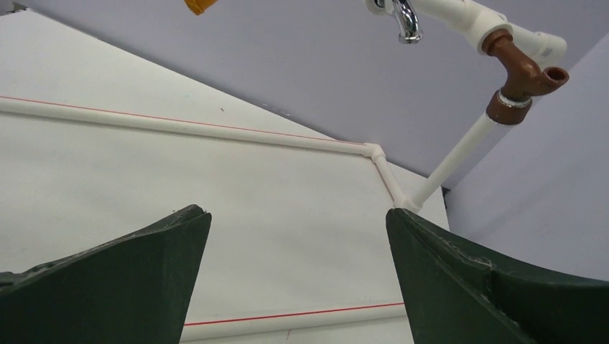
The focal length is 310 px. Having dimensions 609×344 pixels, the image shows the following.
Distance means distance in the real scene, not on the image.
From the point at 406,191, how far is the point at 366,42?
0.34 meters

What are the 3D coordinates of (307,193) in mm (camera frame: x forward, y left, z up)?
(593, -9, -45)

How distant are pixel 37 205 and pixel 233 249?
264 millimetres

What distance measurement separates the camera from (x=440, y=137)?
0.73 m

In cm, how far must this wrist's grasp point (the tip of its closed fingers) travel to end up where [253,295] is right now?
32.0

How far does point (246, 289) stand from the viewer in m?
0.43

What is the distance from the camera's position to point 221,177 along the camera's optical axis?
0.55 m

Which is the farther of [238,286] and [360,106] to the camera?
[360,106]

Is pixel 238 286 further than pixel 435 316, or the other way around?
pixel 238 286

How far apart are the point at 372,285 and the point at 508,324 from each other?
1.532ft

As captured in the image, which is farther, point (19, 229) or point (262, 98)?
point (262, 98)

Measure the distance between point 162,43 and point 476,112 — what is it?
73.4cm

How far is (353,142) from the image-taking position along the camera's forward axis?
779 mm

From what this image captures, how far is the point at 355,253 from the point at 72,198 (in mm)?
437

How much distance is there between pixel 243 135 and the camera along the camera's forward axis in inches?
25.00

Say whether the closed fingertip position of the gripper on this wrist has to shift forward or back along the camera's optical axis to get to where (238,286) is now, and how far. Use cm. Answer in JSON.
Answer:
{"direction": "forward", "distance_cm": 27.5}

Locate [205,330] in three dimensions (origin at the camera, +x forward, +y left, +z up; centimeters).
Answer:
(37.1, 11.7, -19.4)

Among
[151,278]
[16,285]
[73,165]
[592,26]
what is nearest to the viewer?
[16,285]

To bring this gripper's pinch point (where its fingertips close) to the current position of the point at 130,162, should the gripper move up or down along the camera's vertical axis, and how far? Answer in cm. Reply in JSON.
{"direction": "up", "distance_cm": 3.2}

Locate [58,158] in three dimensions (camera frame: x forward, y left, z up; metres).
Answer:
(0.461, 0.366, 0.018)

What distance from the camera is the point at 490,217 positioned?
63.0 cm

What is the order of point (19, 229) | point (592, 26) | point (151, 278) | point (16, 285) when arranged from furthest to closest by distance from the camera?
point (592, 26), point (19, 229), point (151, 278), point (16, 285)

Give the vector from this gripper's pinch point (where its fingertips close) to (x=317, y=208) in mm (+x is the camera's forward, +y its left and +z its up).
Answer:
(427, -32, -53)

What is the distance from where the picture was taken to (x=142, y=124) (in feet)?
1.84

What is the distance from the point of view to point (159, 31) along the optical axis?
713 millimetres

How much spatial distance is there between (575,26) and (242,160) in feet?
2.10

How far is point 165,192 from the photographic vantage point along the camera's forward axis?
0.49m
